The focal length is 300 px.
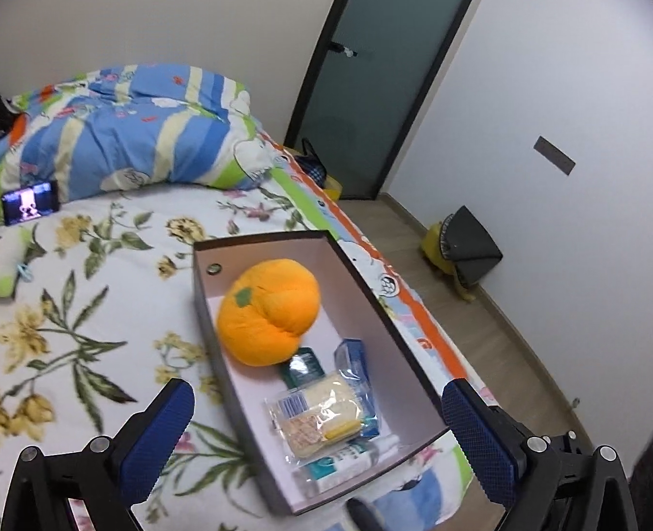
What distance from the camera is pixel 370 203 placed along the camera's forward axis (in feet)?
7.019

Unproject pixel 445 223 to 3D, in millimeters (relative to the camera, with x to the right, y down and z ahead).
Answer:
(698, -254, 1648)

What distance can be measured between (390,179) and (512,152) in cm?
94.5

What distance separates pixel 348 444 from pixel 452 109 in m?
1.943

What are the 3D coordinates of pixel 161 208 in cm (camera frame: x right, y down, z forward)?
(-34.2, -12.6, 54.9)

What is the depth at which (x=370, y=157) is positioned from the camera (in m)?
1.878

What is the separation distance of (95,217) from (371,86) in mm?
1524

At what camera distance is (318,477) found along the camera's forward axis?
0.843 feet

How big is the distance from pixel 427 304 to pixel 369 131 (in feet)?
3.569

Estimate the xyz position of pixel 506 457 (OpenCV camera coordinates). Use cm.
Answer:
(5.0, 5.1, 5.8)

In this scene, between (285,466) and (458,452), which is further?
(458,452)

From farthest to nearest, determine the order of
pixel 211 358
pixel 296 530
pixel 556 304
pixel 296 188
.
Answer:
pixel 556 304
pixel 296 188
pixel 211 358
pixel 296 530

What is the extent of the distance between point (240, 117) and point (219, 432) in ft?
3.254

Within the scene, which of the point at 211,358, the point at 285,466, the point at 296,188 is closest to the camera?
the point at 285,466

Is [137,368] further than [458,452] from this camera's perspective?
No

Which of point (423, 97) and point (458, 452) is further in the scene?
point (423, 97)

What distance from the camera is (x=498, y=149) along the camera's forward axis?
1430mm

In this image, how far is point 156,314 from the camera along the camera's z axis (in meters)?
0.373

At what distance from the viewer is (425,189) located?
75.23 inches

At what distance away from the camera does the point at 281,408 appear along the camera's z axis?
30.9 centimetres

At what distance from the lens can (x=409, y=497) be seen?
28.2cm

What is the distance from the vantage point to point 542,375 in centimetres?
134.0

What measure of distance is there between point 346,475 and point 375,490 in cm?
6.1
